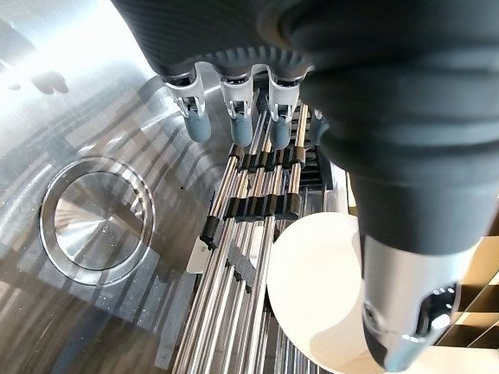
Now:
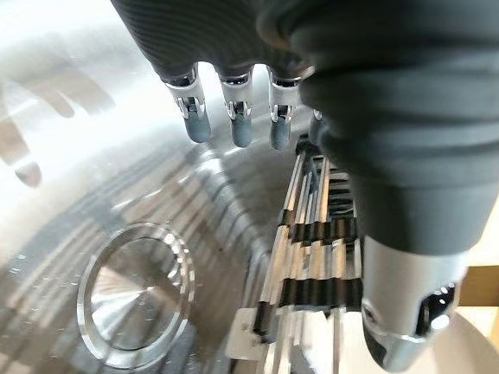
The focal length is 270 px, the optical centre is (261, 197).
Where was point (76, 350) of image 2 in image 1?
[42, 266]
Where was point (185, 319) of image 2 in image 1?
[149, 247]
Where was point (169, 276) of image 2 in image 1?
[131, 209]
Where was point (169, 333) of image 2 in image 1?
[133, 258]
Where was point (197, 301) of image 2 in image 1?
[160, 232]
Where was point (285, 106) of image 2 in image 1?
on the gripper
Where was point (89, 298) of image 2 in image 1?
[50, 223]
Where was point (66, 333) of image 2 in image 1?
[29, 252]
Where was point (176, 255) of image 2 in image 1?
[136, 190]
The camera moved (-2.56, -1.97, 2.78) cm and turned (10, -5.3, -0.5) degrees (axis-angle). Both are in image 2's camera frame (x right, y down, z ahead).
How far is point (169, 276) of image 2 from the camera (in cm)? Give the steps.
In image 1: (131, 209)
Lens distortion: small
Without the rotation = (131, 209) rotated by (-10, 5.3, 0.5) degrees = (158, 255)
Disparity in y = 255 - 276 = -21 px
Pixels from centre = 255 - 197 = 58 px
Depth = (focal length * move down - pixels from centre * move ahead) / disparity = (270 * (-1.97) - 58 * 2.78) / (-21) = (-531.9 - 161.24) / (-21) = -693.14 / (-21) = 33.0 cm
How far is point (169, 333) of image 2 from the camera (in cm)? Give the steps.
In image 1: (133, 258)
Lens distortion: small
Without the rotation = (133, 258) rotated by (-10, 5.3, 0.5) degrees = (156, 306)
Disparity in y = 306 - 333 = -27 px
Pixels from centre = 306 - 197 = 109 px
Depth = (focal length * move down - pixels from centre * move ahead) / disparity = (270 * (-1.97) - 109 * 2.78) / (-27) = (-531.9 - 303.02) / (-27) = -834.92 / (-27) = 30.9 cm
